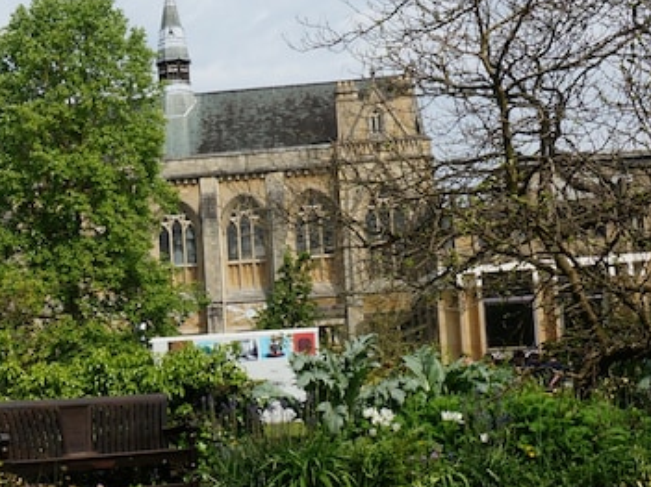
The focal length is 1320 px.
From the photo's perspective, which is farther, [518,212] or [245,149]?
[245,149]

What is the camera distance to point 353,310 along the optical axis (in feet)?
166

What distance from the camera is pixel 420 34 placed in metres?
7.67

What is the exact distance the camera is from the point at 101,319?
3163 cm

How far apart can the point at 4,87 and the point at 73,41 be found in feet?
7.31

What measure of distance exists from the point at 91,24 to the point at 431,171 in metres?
28.1

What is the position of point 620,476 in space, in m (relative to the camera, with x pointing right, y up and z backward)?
(2.39, -1.93, -11.63)

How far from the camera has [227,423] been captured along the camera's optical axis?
540 inches

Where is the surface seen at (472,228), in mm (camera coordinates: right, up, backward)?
(768, 83, -7382)

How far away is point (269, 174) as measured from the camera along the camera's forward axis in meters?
53.9

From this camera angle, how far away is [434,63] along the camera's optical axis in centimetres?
777

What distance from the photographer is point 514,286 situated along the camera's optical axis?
27.5 ft

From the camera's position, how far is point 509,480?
11293mm

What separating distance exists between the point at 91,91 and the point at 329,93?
2494cm

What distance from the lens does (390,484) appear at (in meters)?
11.3

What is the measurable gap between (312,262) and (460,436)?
38410 millimetres

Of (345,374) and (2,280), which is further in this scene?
(2,280)

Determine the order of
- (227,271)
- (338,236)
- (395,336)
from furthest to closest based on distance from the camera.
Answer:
(227,271)
(395,336)
(338,236)

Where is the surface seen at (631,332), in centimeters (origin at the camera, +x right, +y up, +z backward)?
(162, -48, -761)

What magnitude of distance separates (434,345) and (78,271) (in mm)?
19671

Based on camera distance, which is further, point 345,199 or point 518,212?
point 345,199

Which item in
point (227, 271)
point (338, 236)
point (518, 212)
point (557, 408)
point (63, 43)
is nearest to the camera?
point (518, 212)

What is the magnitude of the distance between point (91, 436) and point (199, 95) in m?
47.5
